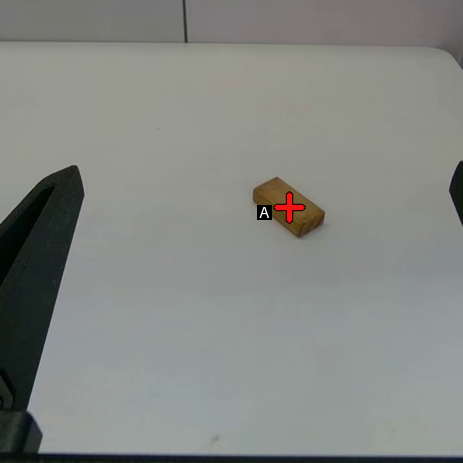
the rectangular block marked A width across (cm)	3.2
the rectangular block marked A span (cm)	6.2
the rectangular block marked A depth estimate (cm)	39.4
